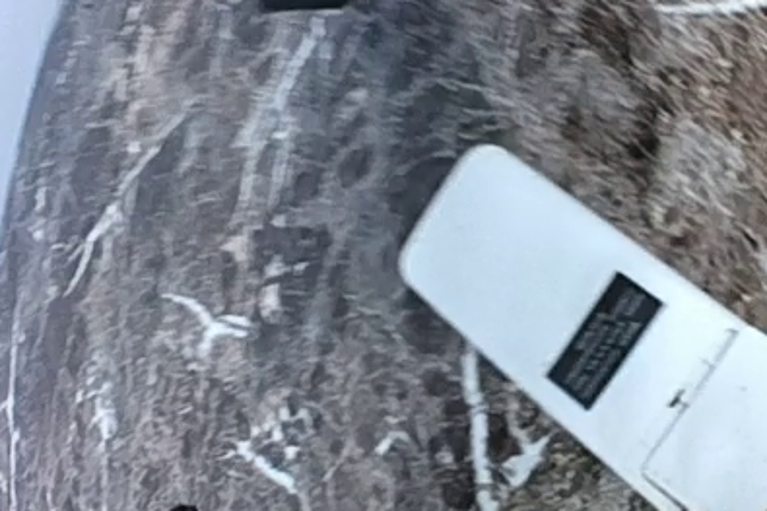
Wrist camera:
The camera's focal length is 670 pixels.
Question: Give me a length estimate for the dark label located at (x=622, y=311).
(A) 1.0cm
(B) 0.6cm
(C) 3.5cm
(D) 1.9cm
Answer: (C)

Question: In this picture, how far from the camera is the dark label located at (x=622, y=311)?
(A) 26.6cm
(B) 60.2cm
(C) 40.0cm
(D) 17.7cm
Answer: (D)

